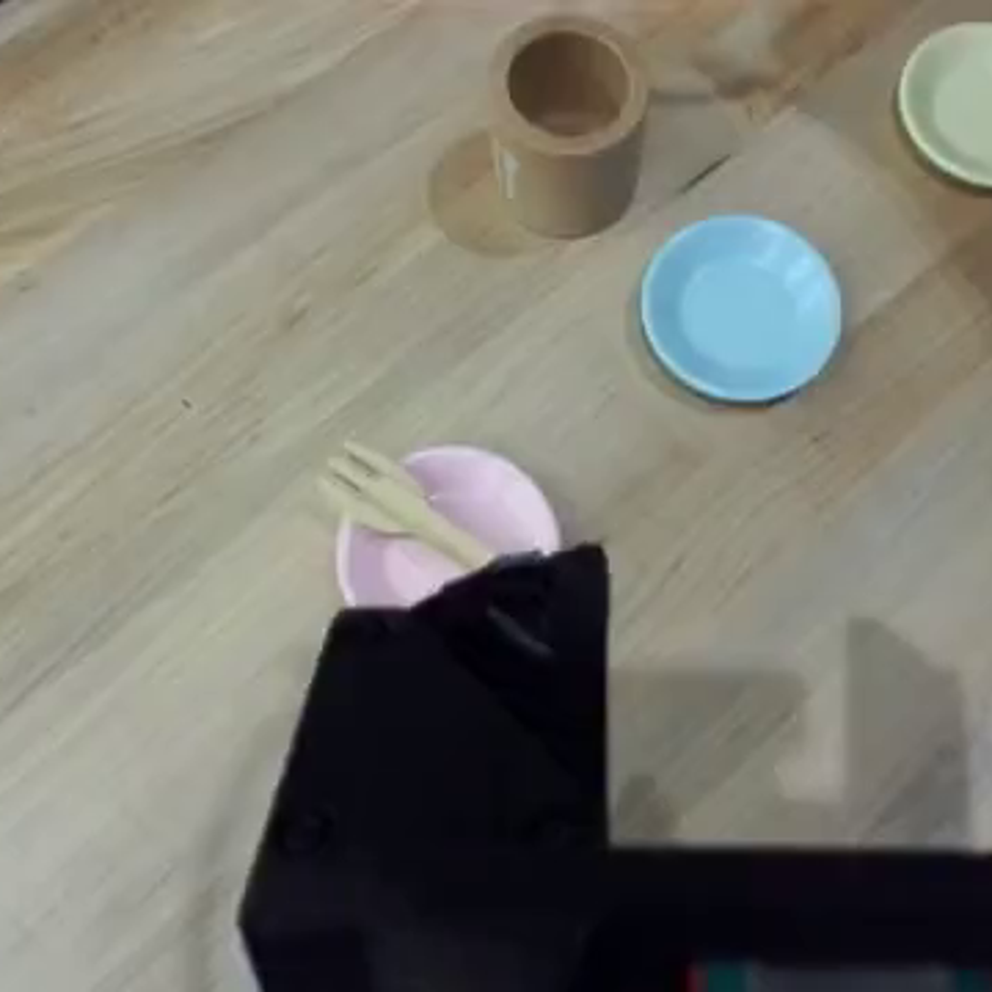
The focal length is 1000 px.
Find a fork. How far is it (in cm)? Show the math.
Position in the image: (392, 497)
Opposite edges: (324, 466), (494, 551)
Span in the image = √((494 − 324)² + (551 − 466)²) = 190 px
Physical span ≈ 6.9 cm
Depth = focal length × physical span / span in the image = 1000 × 6.9 / 190 = 36.3 cm
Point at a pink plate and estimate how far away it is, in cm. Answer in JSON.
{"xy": [505, 502], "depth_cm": 36.8}
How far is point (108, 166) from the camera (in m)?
0.399
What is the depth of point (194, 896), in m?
0.334
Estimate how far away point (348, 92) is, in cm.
41.6
